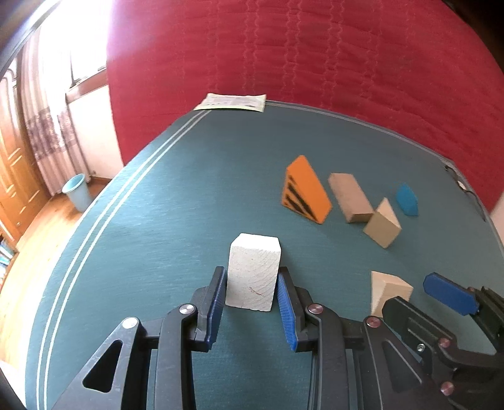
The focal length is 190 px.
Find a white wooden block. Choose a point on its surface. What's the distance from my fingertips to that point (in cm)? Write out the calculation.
Where the fingertips would meet: pixel (252, 271), depth ≈ 13.1 cm
White wooden block: pixel (253, 274), depth ≈ 11.3 cm
Forward = object depth - fingertip depth = 11.3 - 13.1 = -1.8 cm
Right of the fingertips ≈ 0.0 cm
Down from the fingertips ≈ -0.3 cm
Total distance = √(forward² + right² + down²) = √((-1.8)² + 0.0² + (-0.3)²) = 1.8 cm
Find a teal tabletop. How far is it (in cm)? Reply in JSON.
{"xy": [157, 205], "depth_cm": 17.2}
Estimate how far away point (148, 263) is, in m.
0.133
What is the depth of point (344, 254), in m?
0.145
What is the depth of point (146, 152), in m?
0.239
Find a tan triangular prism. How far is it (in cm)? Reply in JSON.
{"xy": [383, 225], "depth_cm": 13.9}
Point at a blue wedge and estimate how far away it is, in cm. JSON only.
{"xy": [407, 200], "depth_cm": 17.4}
